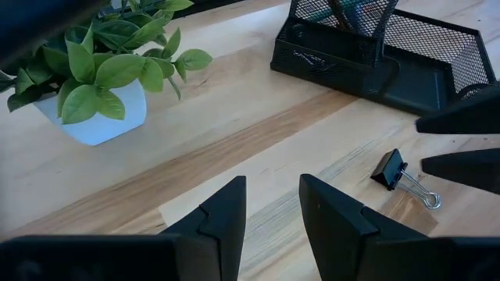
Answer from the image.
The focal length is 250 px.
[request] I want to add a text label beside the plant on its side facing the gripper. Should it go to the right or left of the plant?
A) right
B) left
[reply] A
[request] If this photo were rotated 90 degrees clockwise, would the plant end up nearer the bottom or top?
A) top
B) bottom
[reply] A
